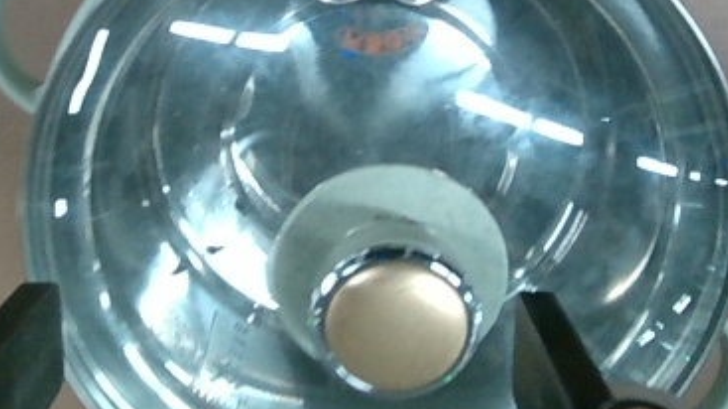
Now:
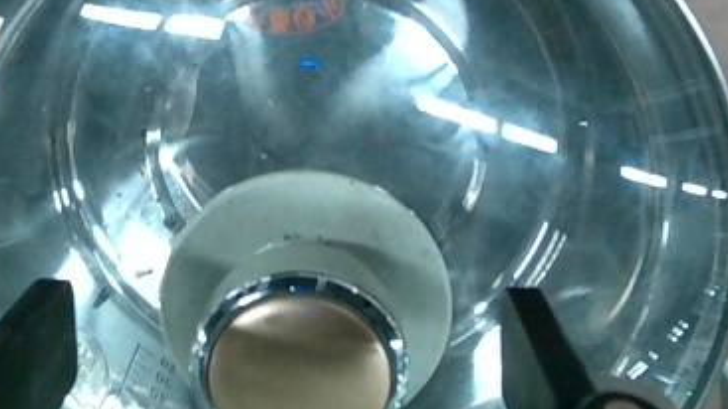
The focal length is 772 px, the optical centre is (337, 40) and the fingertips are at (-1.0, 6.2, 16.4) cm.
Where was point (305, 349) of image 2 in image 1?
[400, 304]
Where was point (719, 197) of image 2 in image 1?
[721, 184]
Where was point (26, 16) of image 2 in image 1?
[146, 35]
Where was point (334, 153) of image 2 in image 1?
[402, 148]
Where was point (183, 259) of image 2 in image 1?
[293, 235]
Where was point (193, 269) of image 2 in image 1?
[301, 243]
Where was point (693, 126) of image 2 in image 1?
[701, 123]
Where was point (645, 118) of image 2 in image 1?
[660, 117]
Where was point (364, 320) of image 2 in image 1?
[443, 280]
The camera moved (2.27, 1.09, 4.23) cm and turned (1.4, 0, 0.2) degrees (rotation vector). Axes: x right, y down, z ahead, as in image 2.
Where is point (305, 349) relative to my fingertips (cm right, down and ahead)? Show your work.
Match in image 1: (400, 304)
Lens distortion: small
With the camera's turn undone = (400, 304) rotated by (-1.4, 0, -0.2) degrees = (402, 325)
Shift in x = 402 − 305 = 97 px
Pixels from centre = 402 − 337 = 65 px
Depth = (focal length × move right − pixels from centre × move ahead) ÷ shift = (772 × 2.27 − 65 × 4.23) ÷ 97 = (1752.44 − 274.95) ÷ 97 = 1477.49 ÷ 97 = 15.2 cm
Right of the camera = (x − centre x) × depth ÷ focal length = (305 − 337) × 15.2 ÷ 772 = -0.6 cm
Down from the camera = (y − centre y) × depth ÷ focal length = (349 − 40) × 15.2 ÷ 772 = 6.1 cm
From the fingertips = (right, down, depth) − fingertips = (-0.6, 6.1, 15.2) − (-1.0, 6.2, 16.4) = (0.4, -0.1, -1.2) cm
Between the fingers? yes
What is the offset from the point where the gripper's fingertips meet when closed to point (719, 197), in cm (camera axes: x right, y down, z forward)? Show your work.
Match in image 1: (721, 184)
Lens distortion: small
With the camera's turn undone = (721, 184) rotated by (-1.4, 0, -0.2) degrees = (723, 202)
Shift in y = 202 − 197 = 5 px, too small to triangulate
Depth ≈ 20.1 cm
Right of the camera = (x − centre x) × depth ÷ focal length = (719 − 337) × 20.1 ÷ 772 = 9.9 cm
Down from the camera = (y − centre y) × depth ÷ focal length = (197 − 40) × 20.1 ÷ 772 = 4.1 cm
From the fingertips = (right, down, depth) − fingertips = (9.9, 4.1, 20.1) − (-1.0, 6.2, 16.4) = (10.9, -2.1, 3.7) cm
Between the fingers? no
